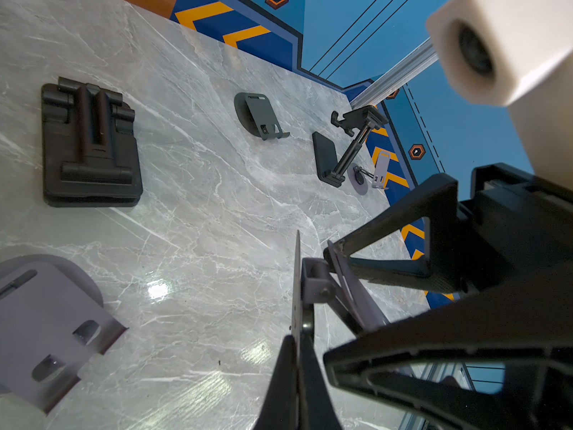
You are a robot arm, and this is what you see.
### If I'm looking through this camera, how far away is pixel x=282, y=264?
It's 14.0 inches away.

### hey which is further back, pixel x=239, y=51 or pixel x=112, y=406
Pixel x=239, y=51, by depth.

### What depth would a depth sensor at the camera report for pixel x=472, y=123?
Estimated at 22.9 inches.

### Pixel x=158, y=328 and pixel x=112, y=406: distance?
They're about 2.3 inches apart.

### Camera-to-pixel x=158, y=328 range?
Looks like 9.2 inches.

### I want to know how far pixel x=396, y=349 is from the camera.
I'd estimate 2.9 inches.

